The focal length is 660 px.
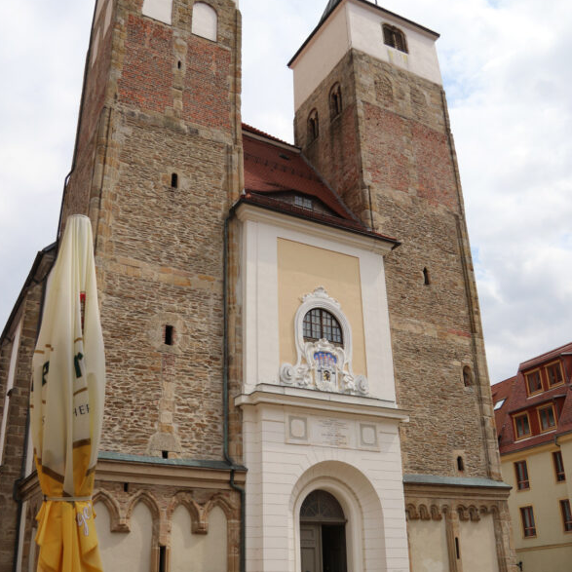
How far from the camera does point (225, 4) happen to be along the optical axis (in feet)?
66.7

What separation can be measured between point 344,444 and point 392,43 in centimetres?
1578

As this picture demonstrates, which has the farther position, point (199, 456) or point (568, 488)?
point (568, 488)

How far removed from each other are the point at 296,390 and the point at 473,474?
21.0 feet

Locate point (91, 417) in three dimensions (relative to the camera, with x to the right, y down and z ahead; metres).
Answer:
(-2.42, 1.63, 8.19)

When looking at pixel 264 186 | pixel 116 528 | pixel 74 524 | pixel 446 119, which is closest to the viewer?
pixel 74 524

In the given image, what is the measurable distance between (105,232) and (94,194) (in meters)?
1.02

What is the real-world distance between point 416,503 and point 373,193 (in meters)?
9.13

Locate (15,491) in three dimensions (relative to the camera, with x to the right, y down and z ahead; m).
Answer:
(-6.60, 5.01, 16.08)

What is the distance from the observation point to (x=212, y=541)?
1349 cm

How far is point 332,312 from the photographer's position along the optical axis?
17.0 m

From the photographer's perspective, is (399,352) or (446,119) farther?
(446,119)

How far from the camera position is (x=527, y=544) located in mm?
28407

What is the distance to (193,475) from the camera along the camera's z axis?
13.7 meters

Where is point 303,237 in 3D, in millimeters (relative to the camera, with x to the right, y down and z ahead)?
(464, -1289, 17436)

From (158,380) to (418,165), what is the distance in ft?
40.0

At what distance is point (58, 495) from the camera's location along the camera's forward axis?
805cm

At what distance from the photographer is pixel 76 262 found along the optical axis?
31.1 ft

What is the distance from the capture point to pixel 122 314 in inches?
570

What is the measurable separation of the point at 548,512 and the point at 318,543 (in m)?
16.6

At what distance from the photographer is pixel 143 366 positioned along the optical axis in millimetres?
14274

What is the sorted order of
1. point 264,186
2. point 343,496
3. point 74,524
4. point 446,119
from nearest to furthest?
point 74,524, point 343,496, point 264,186, point 446,119

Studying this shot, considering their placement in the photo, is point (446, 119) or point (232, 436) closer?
point (232, 436)
